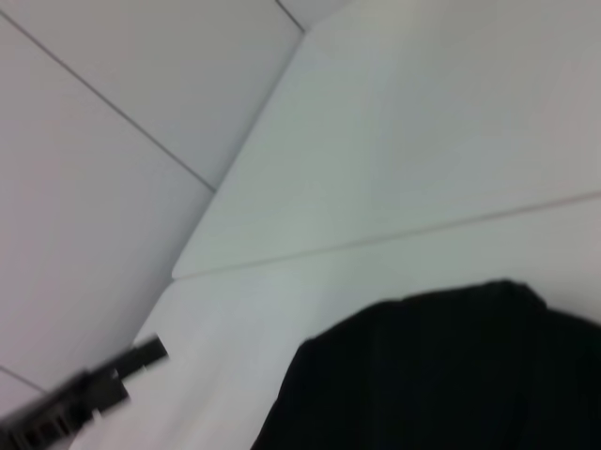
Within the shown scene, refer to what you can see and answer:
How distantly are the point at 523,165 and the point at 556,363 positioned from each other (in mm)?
184

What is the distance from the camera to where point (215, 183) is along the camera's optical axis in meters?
0.983

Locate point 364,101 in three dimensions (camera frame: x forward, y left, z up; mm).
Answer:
(745, -77, 164)

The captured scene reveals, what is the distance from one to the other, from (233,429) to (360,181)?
28.6 centimetres

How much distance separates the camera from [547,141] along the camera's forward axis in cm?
44.9

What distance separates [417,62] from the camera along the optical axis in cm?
70.3

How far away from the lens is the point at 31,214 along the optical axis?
0.799 meters

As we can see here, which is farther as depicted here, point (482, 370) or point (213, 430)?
point (213, 430)

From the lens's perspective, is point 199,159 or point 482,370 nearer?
point 482,370

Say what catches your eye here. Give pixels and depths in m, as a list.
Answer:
- shirt (441,376): 0.367 m

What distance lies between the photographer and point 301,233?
648 millimetres

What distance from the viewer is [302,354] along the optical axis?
1.577ft

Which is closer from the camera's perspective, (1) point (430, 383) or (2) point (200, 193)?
(1) point (430, 383)

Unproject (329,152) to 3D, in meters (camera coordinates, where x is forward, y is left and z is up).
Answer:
(0.732, -0.030, 0.096)

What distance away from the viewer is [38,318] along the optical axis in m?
0.799

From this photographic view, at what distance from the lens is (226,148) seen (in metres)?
1.004

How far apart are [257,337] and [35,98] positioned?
498mm

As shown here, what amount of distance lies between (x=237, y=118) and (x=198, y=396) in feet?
1.857
